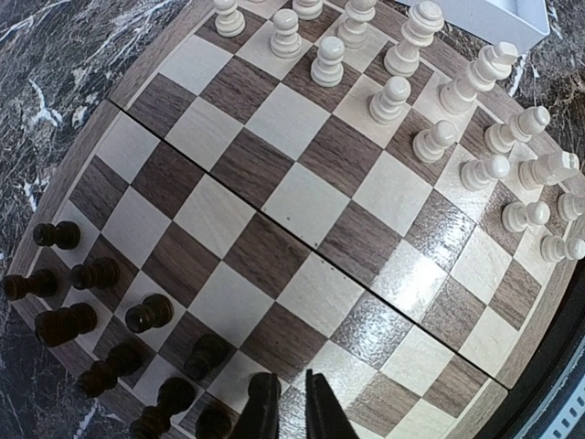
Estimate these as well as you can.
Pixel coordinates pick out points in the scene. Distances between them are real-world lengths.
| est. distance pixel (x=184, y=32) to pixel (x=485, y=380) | 257 mm. |
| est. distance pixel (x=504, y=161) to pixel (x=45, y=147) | 277 mm. |
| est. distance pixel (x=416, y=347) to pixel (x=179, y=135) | 155 mm. |
